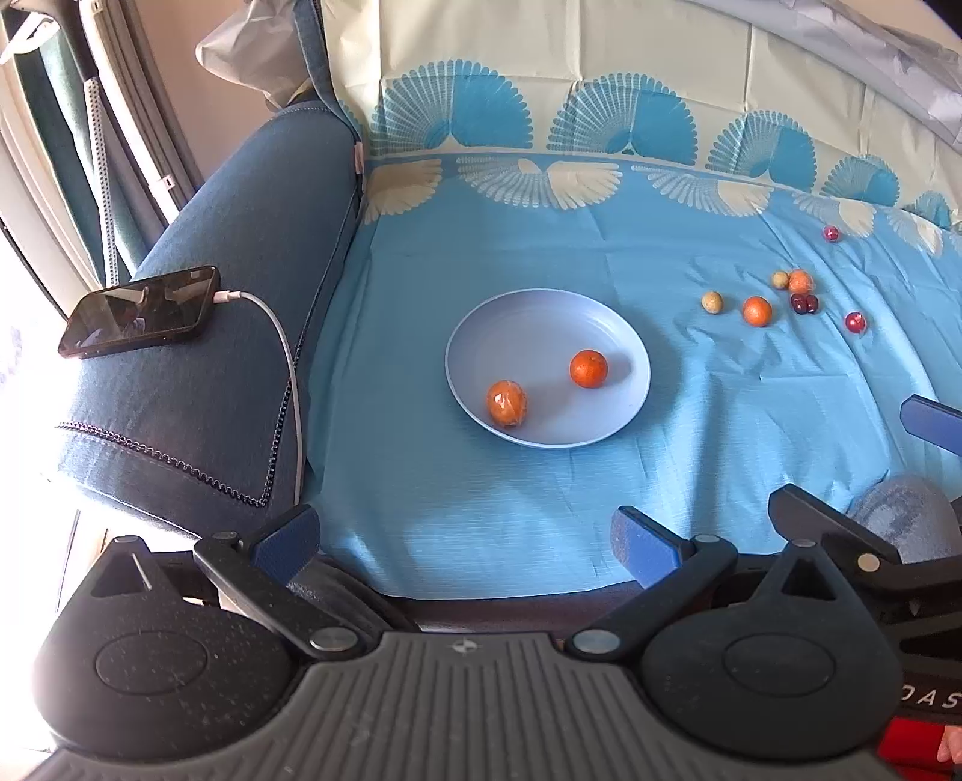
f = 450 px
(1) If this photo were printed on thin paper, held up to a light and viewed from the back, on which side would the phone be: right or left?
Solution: right
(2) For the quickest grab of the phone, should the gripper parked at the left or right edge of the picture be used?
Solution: left
